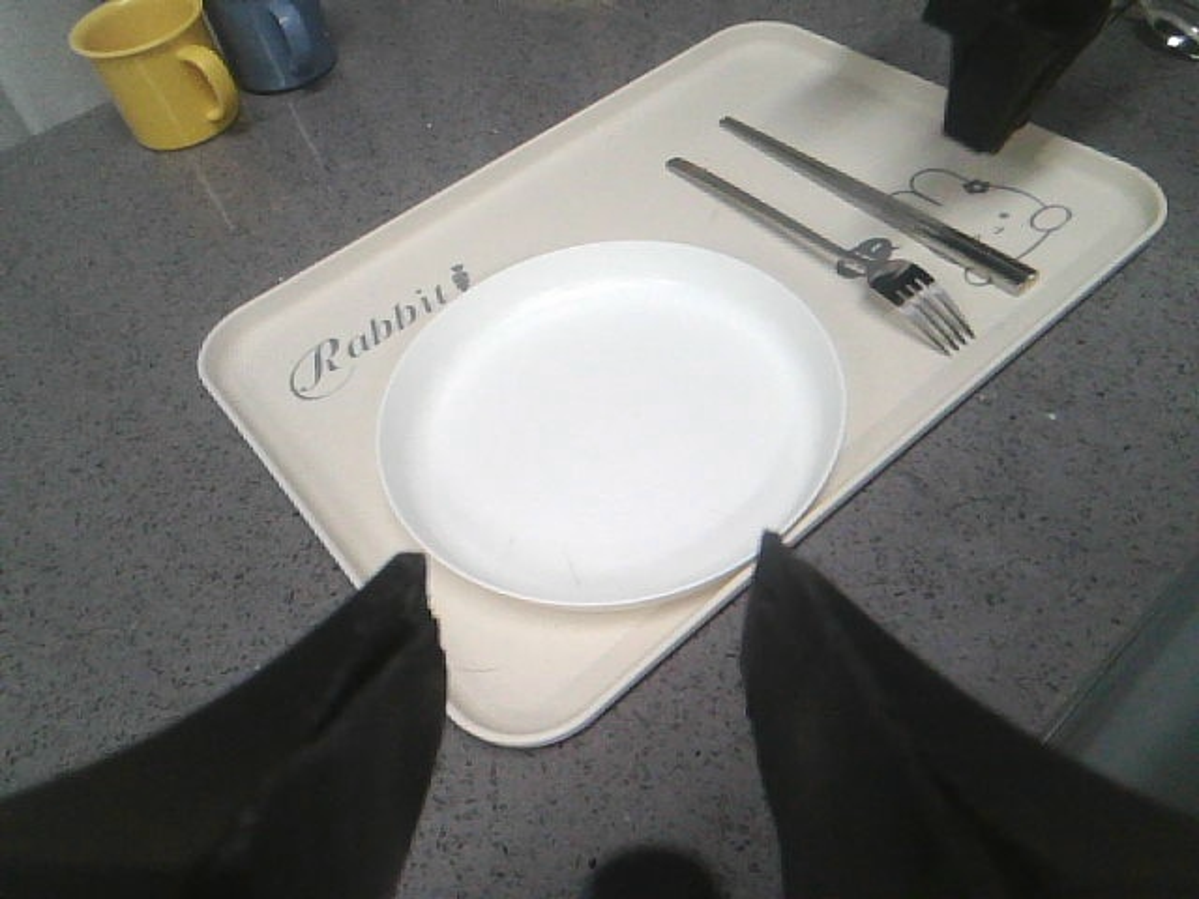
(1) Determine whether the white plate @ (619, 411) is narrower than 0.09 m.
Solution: no
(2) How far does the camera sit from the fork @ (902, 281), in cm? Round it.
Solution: I'd estimate 38 cm.
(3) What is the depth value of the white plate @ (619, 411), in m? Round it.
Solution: It's roughly 0.38 m from the lens.
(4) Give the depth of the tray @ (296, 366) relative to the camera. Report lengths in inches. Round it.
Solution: Roughly 17 in from the viewpoint.
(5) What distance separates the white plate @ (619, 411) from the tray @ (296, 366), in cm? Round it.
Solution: ~16 cm
